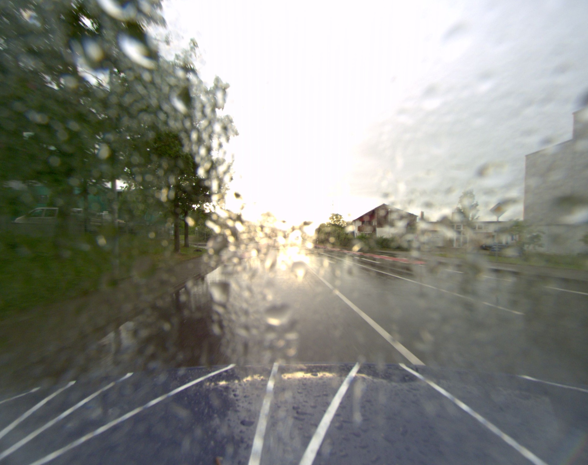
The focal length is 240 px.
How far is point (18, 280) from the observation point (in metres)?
4.79

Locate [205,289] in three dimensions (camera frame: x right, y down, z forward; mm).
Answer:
(-2901, 1836, 7661)

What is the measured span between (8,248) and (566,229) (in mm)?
36894

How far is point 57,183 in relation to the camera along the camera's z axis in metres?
4.72

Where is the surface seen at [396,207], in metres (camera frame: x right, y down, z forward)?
(19.57, -4.76, 49.10)

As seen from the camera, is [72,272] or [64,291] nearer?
[64,291]

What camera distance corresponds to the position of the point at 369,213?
5780 cm

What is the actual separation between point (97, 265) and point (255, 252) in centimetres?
1540

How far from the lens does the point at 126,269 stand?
380 inches

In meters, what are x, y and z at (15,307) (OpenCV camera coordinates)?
(-5.31, 1.42, 4.23)

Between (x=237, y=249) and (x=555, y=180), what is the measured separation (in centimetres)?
3150

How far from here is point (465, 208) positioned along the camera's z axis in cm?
2428

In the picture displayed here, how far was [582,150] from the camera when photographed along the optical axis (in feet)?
58.1

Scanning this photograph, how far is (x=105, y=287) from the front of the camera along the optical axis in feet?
22.1

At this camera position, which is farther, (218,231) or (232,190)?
(218,231)

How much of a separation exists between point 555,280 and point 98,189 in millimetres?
14240

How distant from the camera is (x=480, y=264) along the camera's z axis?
43.3 ft

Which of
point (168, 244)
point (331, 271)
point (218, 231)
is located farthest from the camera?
point (218, 231)

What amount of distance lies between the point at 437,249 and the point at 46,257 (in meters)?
49.3

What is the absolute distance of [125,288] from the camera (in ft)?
23.0

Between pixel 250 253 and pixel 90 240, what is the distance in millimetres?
12424

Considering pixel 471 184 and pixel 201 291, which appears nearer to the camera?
pixel 201 291

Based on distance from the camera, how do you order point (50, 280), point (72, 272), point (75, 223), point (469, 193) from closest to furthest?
point (50, 280), point (72, 272), point (75, 223), point (469, 193)
